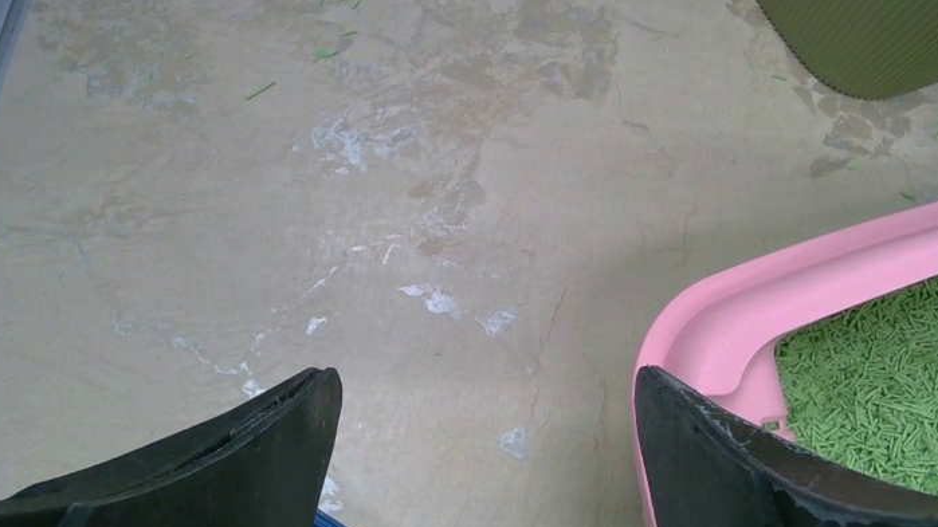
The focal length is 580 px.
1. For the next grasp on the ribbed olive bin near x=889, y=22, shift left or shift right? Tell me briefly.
Right, judging by the image.
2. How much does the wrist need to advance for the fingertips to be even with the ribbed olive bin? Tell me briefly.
Roughly 0.264m ahead of the tips.
